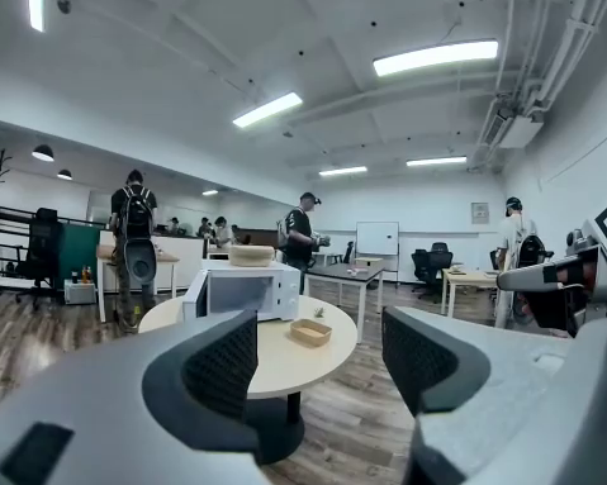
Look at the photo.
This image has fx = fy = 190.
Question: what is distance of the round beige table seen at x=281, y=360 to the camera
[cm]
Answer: 63.1cm

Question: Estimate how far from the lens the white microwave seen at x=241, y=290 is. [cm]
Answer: 89.6cm

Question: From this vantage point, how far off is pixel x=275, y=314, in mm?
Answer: 926mm

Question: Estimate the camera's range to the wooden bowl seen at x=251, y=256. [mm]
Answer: 910mm

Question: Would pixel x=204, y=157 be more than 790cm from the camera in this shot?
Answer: Nope

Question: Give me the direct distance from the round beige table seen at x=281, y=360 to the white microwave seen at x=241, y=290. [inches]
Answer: 15.1in

